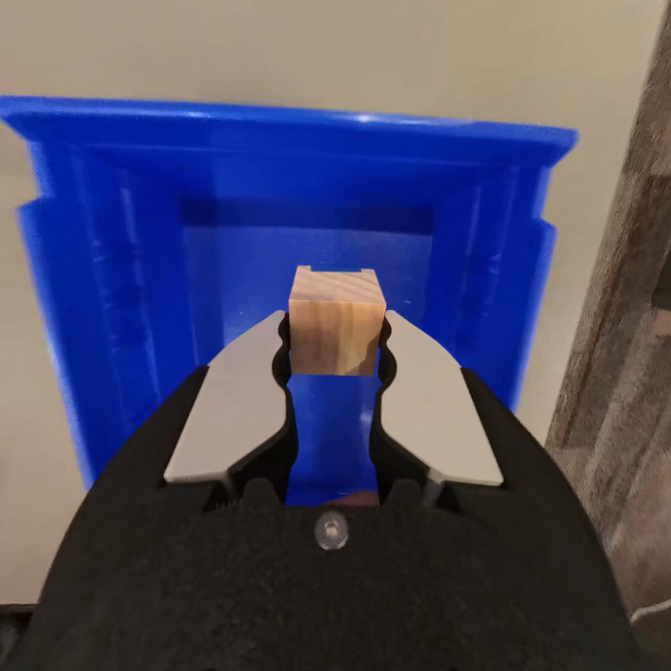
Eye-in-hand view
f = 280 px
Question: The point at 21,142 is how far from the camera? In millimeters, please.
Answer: Approx. 186 millimeters.

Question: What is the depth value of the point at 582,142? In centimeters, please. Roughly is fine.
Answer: Approx. 20 centimeters.

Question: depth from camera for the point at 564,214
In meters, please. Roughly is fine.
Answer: Approx. 0.21 meters.

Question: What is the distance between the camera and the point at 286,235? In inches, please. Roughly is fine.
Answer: Approx. 8 inches.

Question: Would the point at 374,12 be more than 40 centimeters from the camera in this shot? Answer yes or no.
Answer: No.

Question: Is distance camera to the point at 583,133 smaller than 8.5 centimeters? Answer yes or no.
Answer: No.

